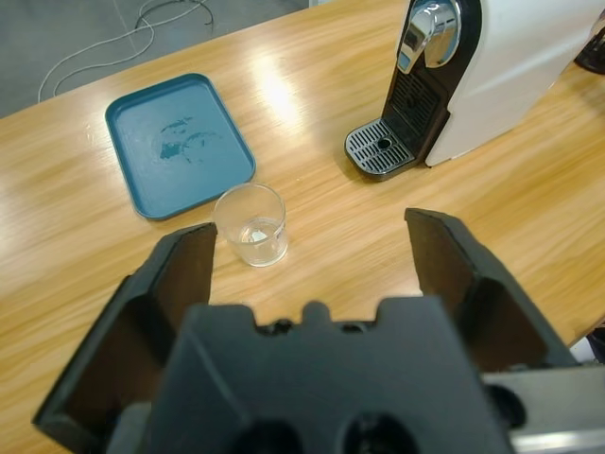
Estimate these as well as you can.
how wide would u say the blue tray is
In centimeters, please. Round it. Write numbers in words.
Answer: seventeen centimetres
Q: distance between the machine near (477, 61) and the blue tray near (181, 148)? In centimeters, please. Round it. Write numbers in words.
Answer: thirty-eight centimetres
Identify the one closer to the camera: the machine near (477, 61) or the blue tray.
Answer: the machine
